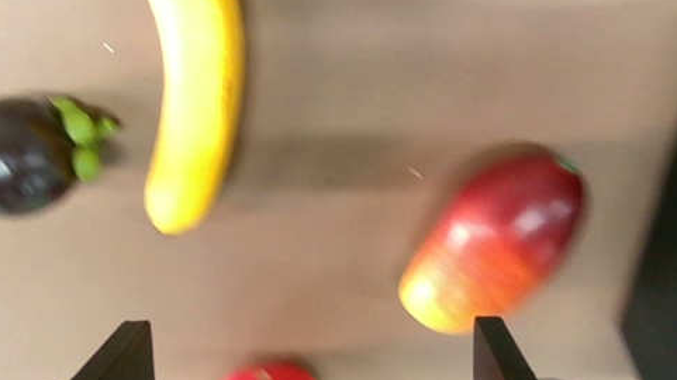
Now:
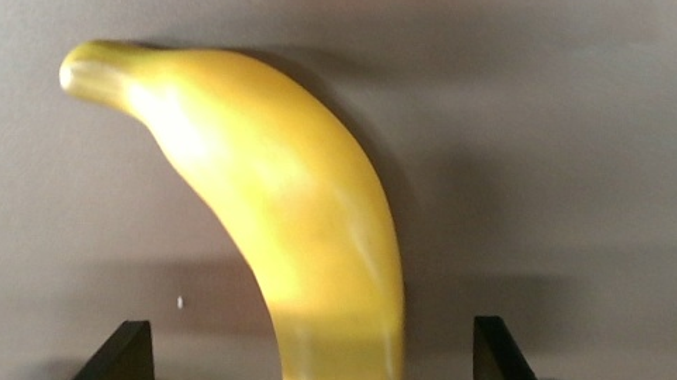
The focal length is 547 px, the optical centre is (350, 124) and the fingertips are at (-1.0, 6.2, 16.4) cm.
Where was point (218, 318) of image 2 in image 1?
[133, 62]
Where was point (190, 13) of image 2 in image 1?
out of view
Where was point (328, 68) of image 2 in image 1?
out of view
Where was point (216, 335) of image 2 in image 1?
[131, 71]
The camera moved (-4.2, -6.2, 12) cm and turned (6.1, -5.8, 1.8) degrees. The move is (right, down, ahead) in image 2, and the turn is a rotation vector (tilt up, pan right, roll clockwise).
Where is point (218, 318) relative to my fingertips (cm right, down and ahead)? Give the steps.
In image 1: (133, 62)
Lens distortion: small
With the camera's turn undone = (133, 62) rotated by (-6.1, 5.8, -1.8) degrees = (195, 127)
Disparity in y = 127 − 318 = -191 px
Pixels from centre = 127 − 124 = 3 px
Depth = (focal length × move down − pixels from centre × move ahead) / disparity = (547 × (-6.2) − 3 × 12) / (-191) = (-3391.4 − 36) / (-191) = -3427.4 / (-191) = 17.9 cm
Right of the camera = (x − centre x) × depth / focal length = (218 − 350) × 17.9 / 547 = -4.3 cm
Down from the camera = (y − centre y) × depth / focal length = (318 − 124) × 17.9 / 547 = 6.3 cm
From the fingertips = (right, down, depth) − fingertips = (-4.3, 6.3, 17.9) − (-1.0, 6.2, 16.4) = (-3.3, 0.1, 1.5) cm
Between the fingers? no
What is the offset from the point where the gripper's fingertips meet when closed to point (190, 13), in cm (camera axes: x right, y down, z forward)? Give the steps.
In image 1: out of view, so can't triangulate
Depth by eye ≈ 14.7 cm
Right of the camera = (x − centre x) × depth / focal length = (190 − 350) × 14.7 / 547 = -4.3 cm
Down from the camera = (y − centre y) × depth / focal length = (13 − 124) × 14.7 / 547 = -3.0 cm
From the fingertips = (right, down, depth) − fingertips = (-4.3, -3.0, 14.7) − (-1.0, 6.2, 16.4) = (-3.3, -9.2, -1.7) cm
Between the fingers? no
